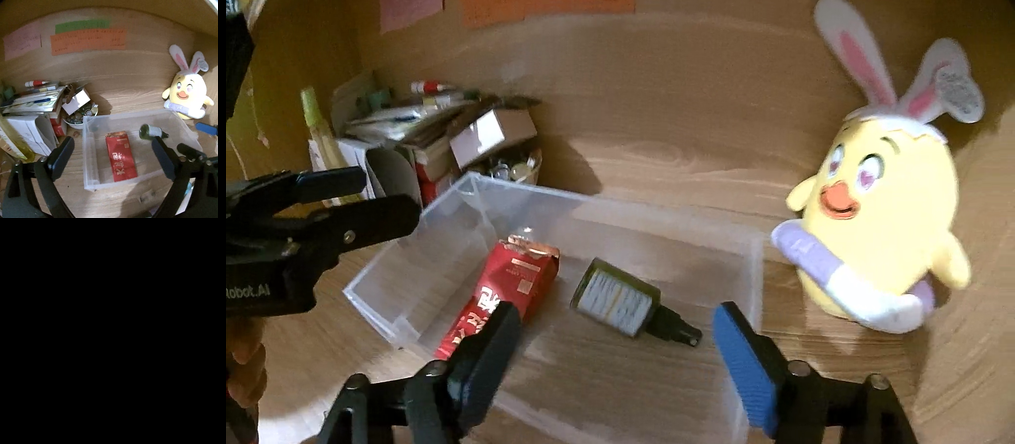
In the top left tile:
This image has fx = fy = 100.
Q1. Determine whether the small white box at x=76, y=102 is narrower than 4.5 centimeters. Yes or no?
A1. yes

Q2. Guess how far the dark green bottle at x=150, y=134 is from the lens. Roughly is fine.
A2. Around 24 centimeters.

